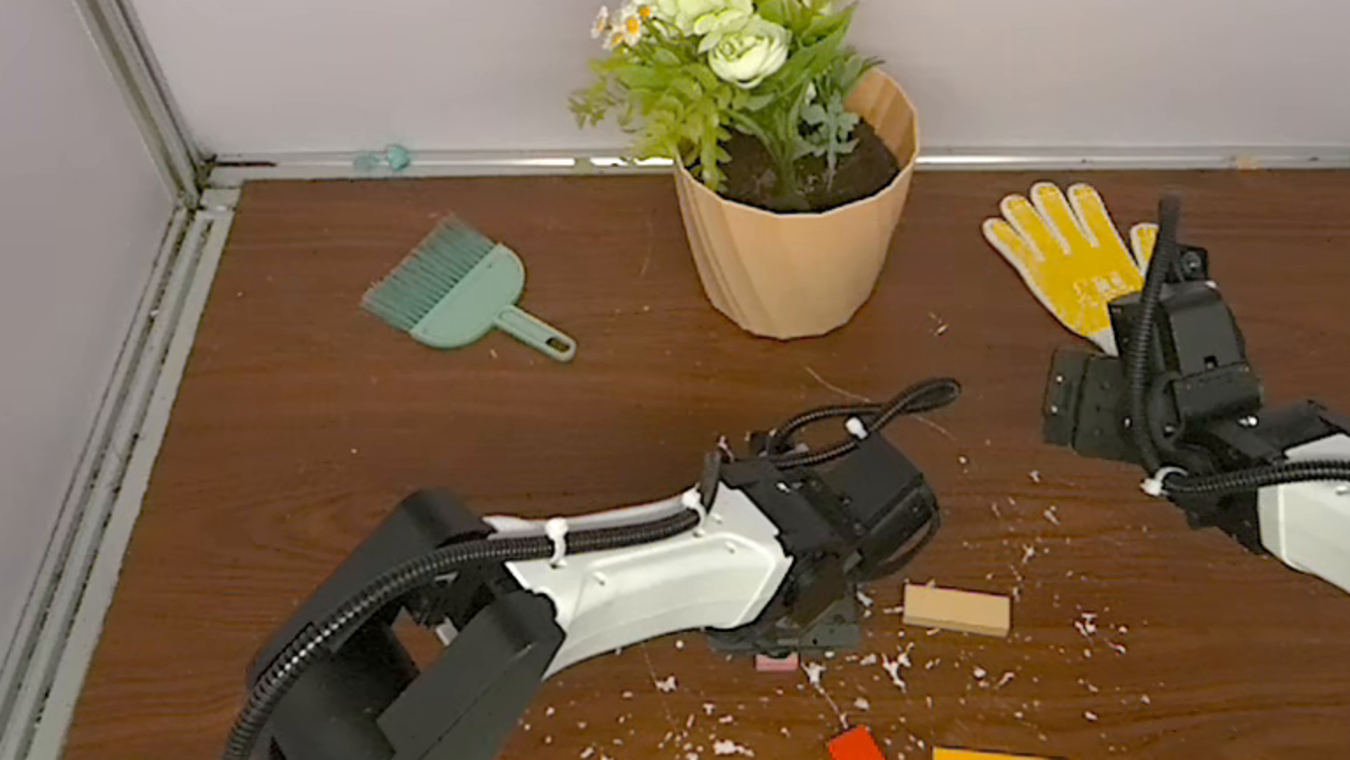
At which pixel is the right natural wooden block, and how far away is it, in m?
(968, 609), 0.932 m
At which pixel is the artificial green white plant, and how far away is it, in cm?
(761, 86), 87.6 cm
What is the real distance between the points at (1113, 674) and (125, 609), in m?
0.734
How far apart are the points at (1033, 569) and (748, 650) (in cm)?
25.6
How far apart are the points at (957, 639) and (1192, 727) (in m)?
0.169
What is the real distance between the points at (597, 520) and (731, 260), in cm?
44.6
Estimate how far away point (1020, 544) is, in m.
0.975
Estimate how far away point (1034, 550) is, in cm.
97.2
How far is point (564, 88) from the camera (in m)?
0.949
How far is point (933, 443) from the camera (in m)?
1.042
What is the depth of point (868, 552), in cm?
75.2
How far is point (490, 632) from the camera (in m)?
0.496
